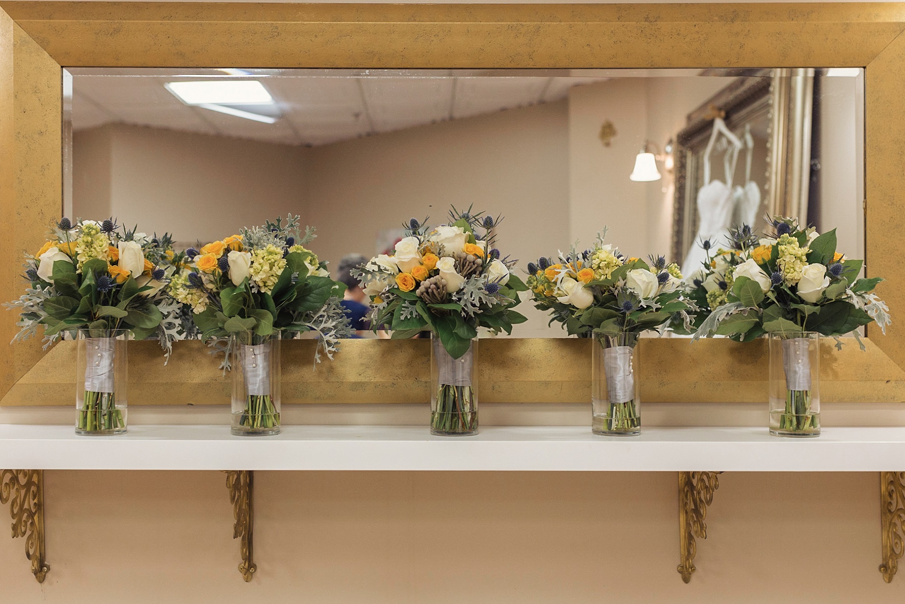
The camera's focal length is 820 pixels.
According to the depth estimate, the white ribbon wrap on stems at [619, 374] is one hundred forty-seven centimetres from the camera.
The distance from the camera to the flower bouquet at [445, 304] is one hundred forty-one centimetres.
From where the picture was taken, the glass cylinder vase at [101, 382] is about one hundred forty-eight centimetres away.
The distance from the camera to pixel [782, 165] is one hundred sixty-two centimetres.
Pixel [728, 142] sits one hundred sixty-two centimetres from the camera.
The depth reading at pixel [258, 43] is one hundred sixty centimetres.
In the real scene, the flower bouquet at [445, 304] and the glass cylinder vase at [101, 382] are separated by sixty-four centimetres, point to point.
